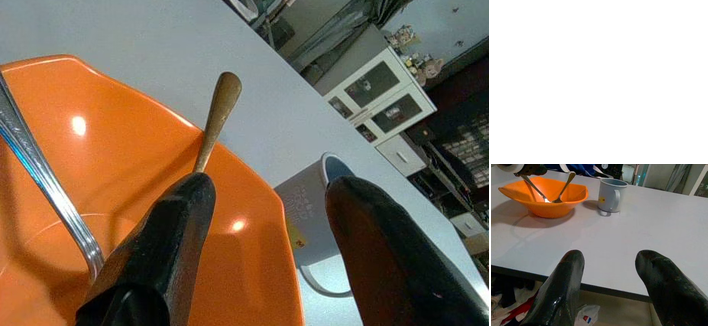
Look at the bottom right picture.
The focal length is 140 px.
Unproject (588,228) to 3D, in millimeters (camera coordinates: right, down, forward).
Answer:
(-25, -35, 323)

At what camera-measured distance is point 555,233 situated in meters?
0.29

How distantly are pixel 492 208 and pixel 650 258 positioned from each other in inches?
15.30

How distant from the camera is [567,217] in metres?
0.35

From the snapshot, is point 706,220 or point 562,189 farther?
point 706,220

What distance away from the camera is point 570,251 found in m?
0.09

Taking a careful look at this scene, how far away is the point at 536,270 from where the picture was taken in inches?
7.98

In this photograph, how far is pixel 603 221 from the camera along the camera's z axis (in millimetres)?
358

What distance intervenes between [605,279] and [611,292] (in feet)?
0.07

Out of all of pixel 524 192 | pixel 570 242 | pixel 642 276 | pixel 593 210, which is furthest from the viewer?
pixel 593 210

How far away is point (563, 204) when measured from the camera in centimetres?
28.0

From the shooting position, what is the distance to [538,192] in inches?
14.24

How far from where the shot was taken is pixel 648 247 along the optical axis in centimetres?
29.1

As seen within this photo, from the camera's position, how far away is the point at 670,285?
65 mm

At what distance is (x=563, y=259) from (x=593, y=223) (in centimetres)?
26.9

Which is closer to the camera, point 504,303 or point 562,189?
point 562,189

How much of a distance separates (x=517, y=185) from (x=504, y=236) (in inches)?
5.95

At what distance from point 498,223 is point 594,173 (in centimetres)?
74.8

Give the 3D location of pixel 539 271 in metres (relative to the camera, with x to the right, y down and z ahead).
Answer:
(-0.089, 0.041, 0.202)

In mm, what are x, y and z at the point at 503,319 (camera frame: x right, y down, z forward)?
(-419, 334, 598)

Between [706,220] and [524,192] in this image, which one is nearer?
[524,192]

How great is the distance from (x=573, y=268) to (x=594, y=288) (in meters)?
0.14

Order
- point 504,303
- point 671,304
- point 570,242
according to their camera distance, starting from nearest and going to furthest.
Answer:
point 671,304 → point 570,242 → point 504,303
